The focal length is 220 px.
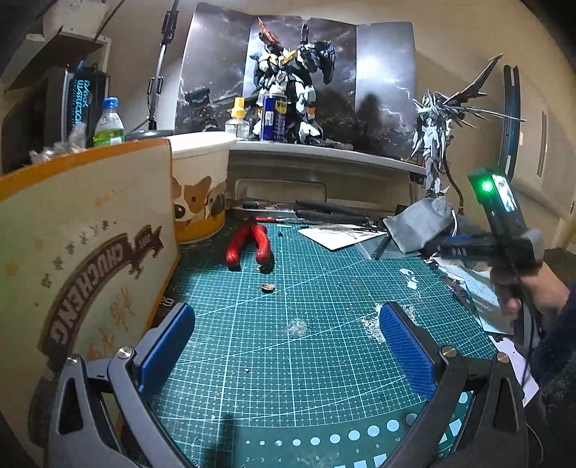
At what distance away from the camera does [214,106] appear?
36.6cm

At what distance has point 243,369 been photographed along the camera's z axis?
144 millimetres

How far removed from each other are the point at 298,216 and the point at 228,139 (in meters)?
0.180

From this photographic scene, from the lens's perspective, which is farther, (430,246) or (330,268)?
(430,246)

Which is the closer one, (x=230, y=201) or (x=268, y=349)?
(x=268, y=349)

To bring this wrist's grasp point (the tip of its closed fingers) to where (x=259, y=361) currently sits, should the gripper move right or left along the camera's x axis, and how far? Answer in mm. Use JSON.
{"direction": "left", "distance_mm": 21}

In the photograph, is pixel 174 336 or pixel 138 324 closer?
pixel 174 336

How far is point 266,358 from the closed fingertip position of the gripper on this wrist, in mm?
63

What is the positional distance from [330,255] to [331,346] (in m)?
0.157

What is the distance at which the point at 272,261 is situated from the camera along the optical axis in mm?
284

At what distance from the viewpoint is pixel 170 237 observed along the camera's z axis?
0.753ft

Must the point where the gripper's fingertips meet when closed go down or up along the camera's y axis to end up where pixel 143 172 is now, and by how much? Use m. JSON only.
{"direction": "up", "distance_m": 0.091}

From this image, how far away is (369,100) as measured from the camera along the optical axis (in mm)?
435

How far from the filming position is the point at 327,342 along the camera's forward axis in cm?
17.4

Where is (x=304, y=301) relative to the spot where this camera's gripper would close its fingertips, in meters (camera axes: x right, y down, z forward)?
(0.018, 0.026, 0.090)

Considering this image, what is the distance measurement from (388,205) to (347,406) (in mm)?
496

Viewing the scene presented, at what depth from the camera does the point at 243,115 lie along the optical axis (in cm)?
36.2

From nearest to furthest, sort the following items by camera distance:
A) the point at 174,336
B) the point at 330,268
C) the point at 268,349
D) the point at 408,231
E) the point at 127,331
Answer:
the point at 174,336
the point at 127,331
the point at 268,349
the point at 330,268
the point at 408,231

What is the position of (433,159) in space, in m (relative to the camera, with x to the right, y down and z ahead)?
(0.287, -0.160, 0.345)

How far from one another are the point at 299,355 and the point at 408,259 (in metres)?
0.251

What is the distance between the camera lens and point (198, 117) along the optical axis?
36.4 cm

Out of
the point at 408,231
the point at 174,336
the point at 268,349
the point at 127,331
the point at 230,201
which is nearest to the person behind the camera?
the point at 174,336

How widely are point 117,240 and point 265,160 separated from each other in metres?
0.395

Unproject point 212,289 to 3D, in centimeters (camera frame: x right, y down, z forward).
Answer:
(-7.9, 5.1, 22.4)

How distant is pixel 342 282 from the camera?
0.255 metres

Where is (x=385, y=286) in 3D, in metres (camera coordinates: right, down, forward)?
(0.122, 0.056, 0.252)

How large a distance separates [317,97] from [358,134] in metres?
0.136
